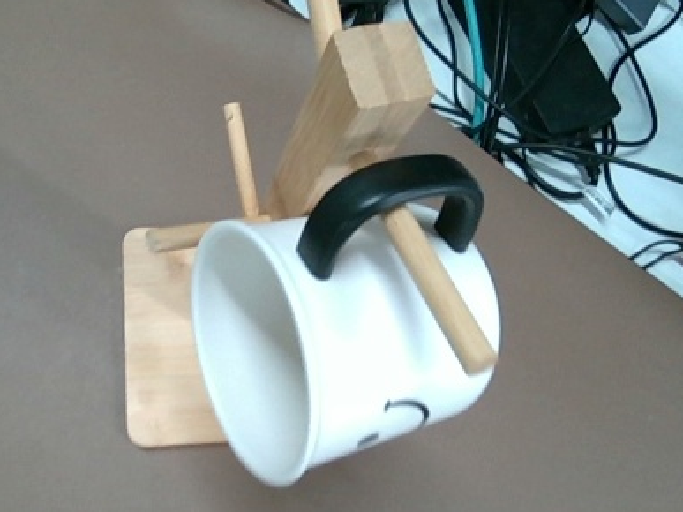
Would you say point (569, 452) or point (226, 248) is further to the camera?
point (569, 452)

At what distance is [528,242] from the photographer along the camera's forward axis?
603 mm

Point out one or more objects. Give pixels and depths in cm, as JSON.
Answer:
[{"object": "cup", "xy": [343, 338], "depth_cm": 21.2}, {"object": "rack", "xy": [352, 99], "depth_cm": 19.5}]

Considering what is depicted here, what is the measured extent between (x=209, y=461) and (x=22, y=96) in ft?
1.046

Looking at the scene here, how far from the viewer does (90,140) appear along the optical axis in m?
0.529

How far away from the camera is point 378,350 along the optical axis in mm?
218

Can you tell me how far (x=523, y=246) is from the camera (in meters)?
0.601

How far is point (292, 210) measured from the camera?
0.891 ft

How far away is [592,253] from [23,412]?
480mm

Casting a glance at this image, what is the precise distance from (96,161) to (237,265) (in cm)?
32.1

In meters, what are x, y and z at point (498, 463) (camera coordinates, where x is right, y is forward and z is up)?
(0.121, 0.530, -0.161)

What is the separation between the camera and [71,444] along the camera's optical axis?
45.0 cm

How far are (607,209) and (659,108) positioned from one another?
13.0cm

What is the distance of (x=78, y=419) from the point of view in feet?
1.499

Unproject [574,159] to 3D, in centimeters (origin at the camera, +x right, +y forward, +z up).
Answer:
(20.8, 64.6, 8.5)

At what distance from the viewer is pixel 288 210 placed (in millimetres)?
276

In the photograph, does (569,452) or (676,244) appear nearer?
(569,452)

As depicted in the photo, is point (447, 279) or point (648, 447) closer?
point (447, 279)
